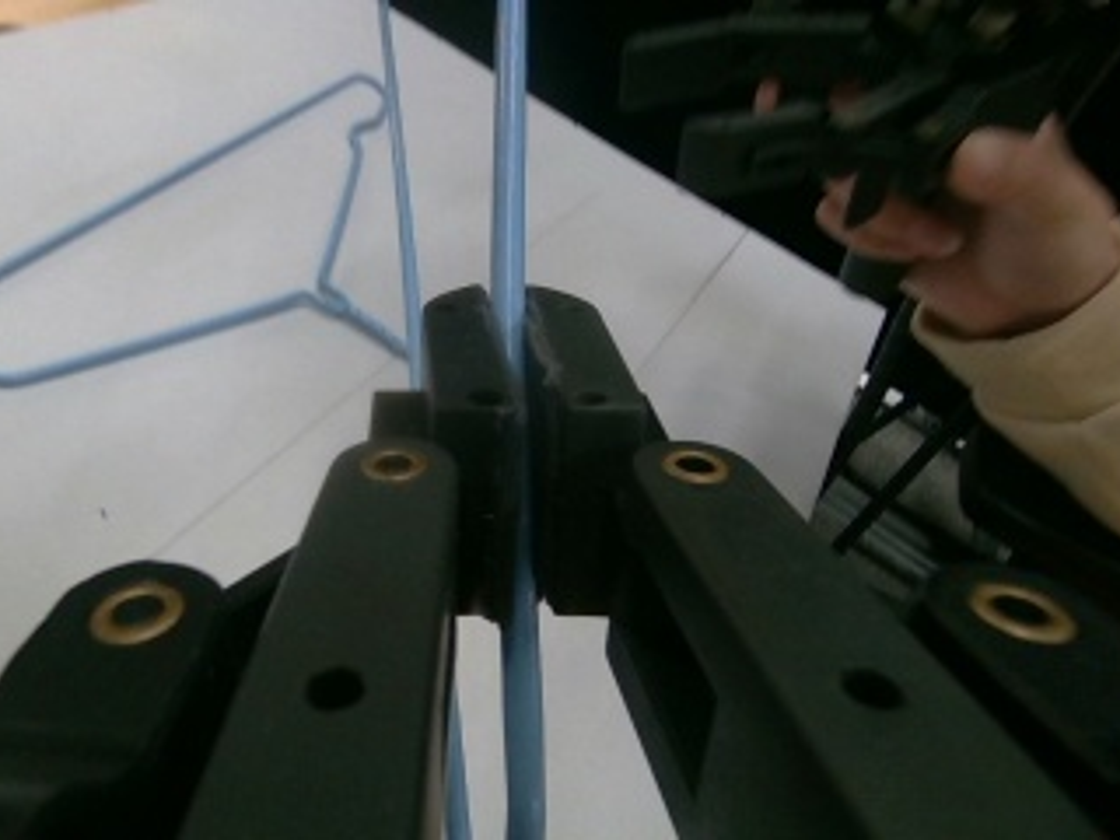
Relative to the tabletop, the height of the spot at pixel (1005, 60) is 19.6 cm.
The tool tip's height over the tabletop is 17.5 cm.
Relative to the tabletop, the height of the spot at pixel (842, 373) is 0.0 cm.
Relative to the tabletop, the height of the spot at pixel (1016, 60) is 19.7 cm.
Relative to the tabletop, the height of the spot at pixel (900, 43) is 18.4 cm.
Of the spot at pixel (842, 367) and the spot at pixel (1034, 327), the spot at pixel (1034, 327) is higher.
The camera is 25.1 cm above the tabletop.
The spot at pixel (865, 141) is 17.0 cm above the tabletop.
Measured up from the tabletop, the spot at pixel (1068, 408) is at 9.9 cm.
